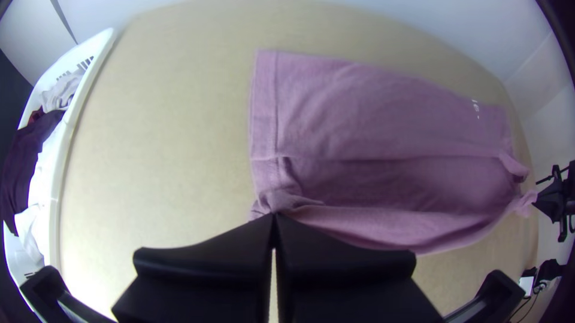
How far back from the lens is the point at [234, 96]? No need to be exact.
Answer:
21 cm
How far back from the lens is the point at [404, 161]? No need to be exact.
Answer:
20 cm
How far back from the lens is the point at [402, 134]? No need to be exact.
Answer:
21 cm
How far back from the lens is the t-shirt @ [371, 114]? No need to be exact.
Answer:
21 cm
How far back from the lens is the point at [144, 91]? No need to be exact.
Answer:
21 cm
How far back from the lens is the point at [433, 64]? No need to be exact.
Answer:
28 cm
